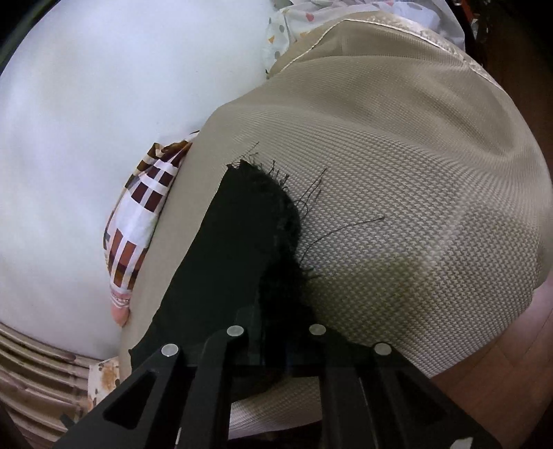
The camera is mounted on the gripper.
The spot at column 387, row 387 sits 48 millimetres from the camera.
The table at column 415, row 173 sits 93 millimetres from the camera.
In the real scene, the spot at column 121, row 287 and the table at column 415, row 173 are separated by 703 millimetres, point to point.
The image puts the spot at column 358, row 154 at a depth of 122 millimetres.
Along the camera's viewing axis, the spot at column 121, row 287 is 504 millimetres out.
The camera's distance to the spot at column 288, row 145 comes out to 174 millimetres.
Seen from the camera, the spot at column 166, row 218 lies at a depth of 434 millimetres.
